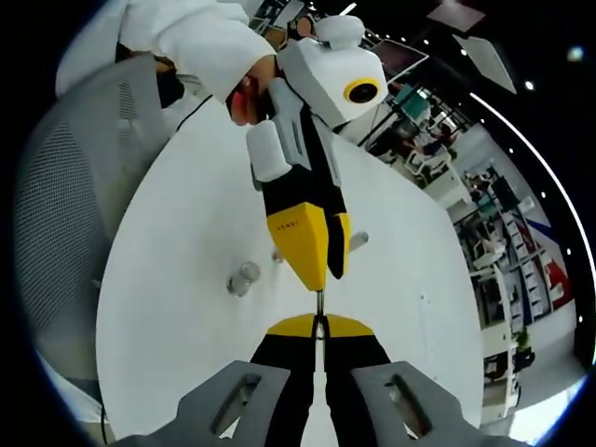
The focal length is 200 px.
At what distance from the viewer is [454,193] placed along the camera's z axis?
8.721 feet

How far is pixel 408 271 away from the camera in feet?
1.36

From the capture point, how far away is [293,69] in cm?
9.6

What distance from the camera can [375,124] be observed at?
6.055ft

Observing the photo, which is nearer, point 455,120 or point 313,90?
point 313,90

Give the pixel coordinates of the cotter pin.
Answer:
(319, 306)

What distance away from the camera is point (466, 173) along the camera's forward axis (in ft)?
12.59

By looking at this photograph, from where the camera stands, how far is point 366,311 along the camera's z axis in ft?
0.97

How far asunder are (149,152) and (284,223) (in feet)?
0.95

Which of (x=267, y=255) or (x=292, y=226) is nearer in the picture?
(x=292, y=226)

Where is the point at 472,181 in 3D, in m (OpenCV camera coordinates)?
(3.660, -1.048, 3.250)

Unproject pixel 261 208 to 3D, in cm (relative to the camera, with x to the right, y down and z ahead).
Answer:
(-7.4, -2.9, 28.9)

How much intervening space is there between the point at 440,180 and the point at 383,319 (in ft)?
11.22

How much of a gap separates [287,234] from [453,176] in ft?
11.76

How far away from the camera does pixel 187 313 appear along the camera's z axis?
0.17m

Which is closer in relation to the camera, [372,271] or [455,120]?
[372,271]

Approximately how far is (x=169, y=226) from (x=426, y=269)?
22.82 inches

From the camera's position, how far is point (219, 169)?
0.28 m
